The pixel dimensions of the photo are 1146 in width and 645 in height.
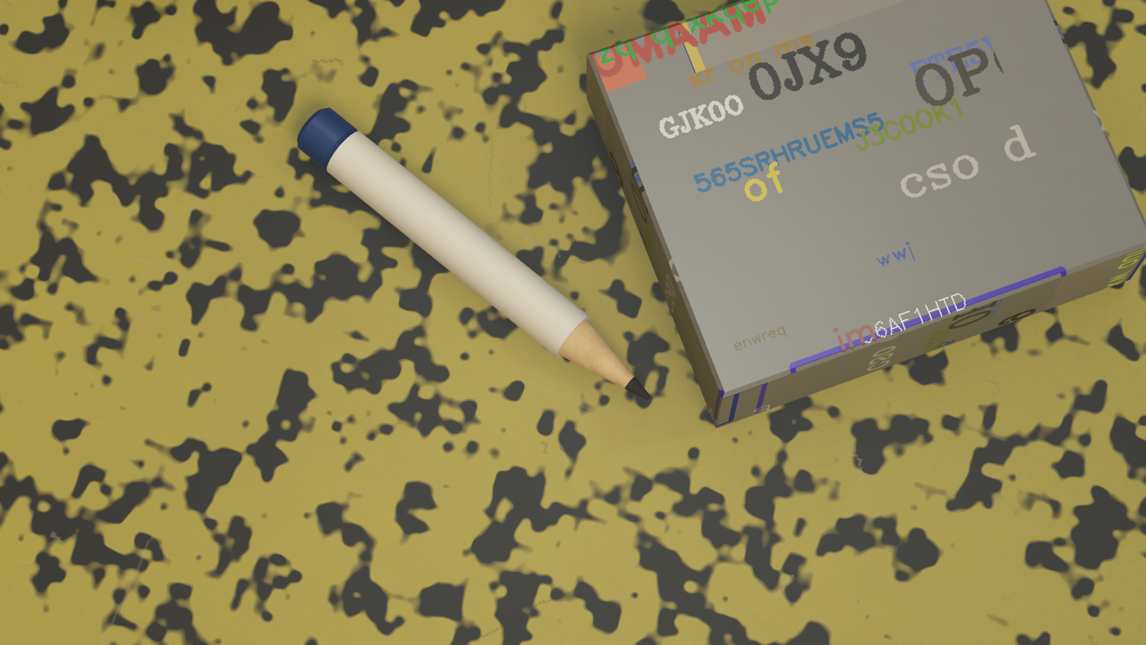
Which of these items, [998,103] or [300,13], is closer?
[998,103]

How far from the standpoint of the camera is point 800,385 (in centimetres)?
51.4

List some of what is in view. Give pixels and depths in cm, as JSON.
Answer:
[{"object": "pen", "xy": [461, 246], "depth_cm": 52.4}]

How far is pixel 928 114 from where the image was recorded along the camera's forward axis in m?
0.515

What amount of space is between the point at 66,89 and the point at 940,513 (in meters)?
0.196

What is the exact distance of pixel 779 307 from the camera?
1.654 ft

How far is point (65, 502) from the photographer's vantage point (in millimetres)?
521

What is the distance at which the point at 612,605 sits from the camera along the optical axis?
1.690ft

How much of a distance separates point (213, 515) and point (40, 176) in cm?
7.9

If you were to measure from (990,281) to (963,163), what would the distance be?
0.94 inches

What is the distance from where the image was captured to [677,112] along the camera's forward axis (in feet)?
1.689

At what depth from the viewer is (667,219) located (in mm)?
509

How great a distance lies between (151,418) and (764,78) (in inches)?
5.42

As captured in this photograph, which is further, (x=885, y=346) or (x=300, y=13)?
(x=300, y=13)

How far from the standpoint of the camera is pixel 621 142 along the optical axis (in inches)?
20.23

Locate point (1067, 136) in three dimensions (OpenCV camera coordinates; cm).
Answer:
(9.5, -3.6, 51.3)

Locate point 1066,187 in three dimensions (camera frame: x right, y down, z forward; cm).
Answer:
(9.5, -2.6, 51.0)
